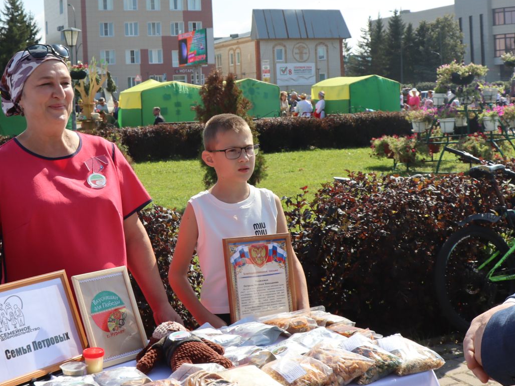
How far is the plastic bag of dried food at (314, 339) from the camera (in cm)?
234.8
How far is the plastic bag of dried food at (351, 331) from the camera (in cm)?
246.7
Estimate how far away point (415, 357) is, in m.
2.230
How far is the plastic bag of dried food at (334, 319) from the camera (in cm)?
260.2
